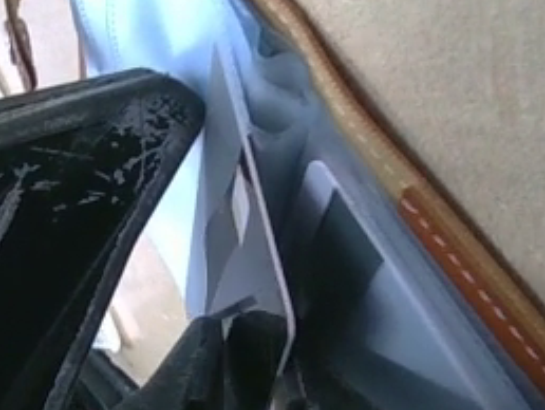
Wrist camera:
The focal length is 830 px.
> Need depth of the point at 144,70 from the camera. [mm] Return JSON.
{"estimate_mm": 150}
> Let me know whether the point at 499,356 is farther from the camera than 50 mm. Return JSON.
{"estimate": true}
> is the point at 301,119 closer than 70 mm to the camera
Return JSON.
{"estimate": false}
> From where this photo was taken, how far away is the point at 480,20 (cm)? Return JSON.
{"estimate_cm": 9.2}
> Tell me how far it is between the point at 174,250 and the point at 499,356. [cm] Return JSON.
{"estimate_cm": 10.7}
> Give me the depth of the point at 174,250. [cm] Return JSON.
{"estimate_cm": 19.6}
